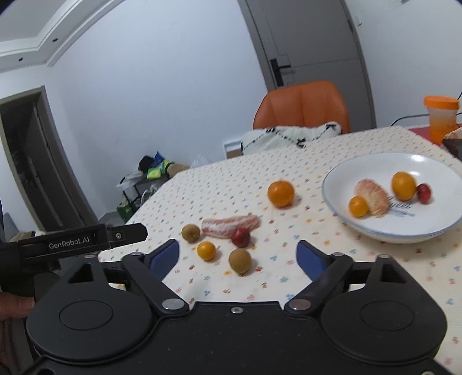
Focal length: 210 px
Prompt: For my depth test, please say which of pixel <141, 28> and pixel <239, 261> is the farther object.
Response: pixel <141, 28>

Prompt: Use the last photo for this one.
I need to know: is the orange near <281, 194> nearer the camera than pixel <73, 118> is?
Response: yes

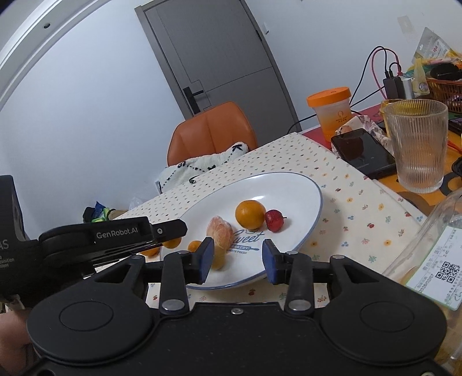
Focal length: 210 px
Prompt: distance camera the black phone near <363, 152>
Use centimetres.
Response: 29.7

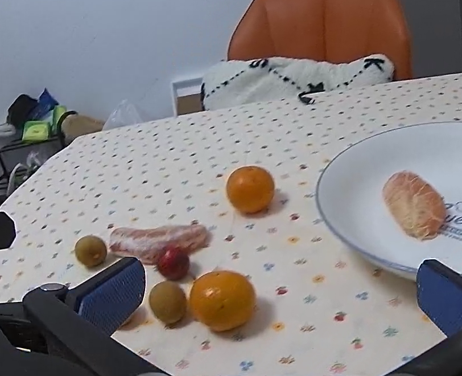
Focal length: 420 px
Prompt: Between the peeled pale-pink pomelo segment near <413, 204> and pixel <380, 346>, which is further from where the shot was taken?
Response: peeled pale-pink pomelo segment near <413, 204>

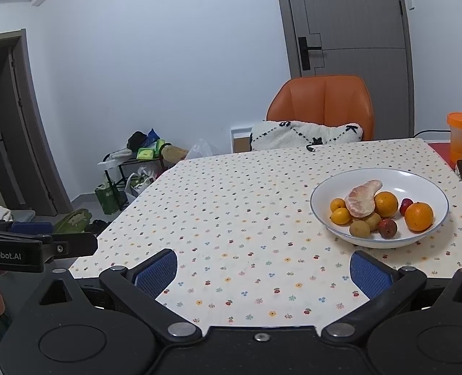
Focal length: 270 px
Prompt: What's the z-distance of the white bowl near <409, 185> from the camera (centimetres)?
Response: 37.0

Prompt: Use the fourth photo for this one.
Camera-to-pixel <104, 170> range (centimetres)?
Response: 220.7

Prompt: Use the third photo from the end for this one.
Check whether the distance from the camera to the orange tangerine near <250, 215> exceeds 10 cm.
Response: yes

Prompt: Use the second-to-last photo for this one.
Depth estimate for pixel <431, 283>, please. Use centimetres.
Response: 11.2

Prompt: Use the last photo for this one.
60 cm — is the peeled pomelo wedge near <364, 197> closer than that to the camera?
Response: yes

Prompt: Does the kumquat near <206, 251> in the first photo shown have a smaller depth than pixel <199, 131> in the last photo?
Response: yes

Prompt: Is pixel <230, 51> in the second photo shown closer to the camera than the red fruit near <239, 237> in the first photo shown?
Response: no

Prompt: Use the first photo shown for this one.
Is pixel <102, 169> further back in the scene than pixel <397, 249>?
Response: yes

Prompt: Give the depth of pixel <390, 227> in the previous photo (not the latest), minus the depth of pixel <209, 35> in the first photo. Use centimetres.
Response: -114.2

